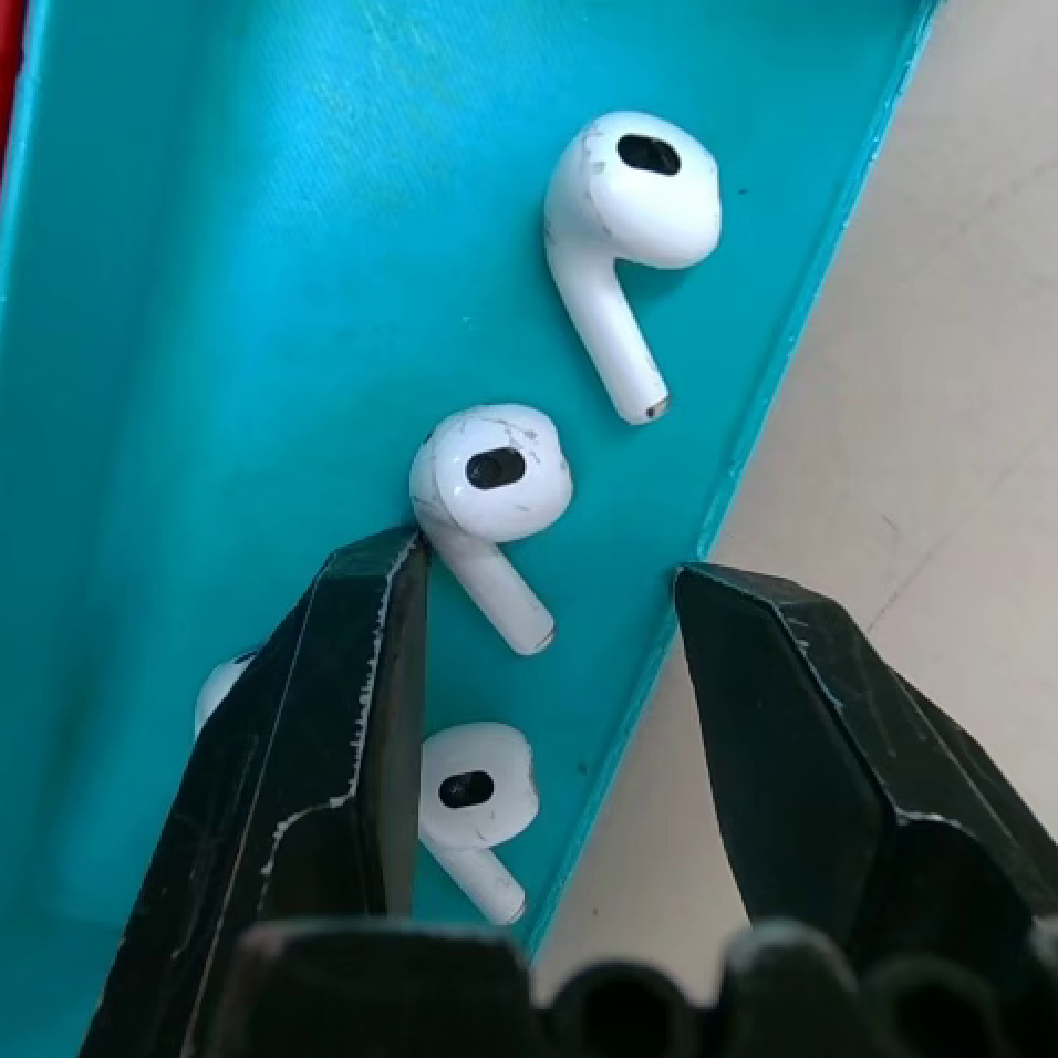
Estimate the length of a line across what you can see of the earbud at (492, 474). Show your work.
True span ≈ 2.4 cm
Edges: (476, 603), (501, 405)
Apparent span = √((501 − 476)² + (603 − 405)²) = 200 px
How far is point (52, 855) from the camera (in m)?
0.117
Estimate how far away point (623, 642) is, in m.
0.112
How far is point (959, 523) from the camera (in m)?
0.122
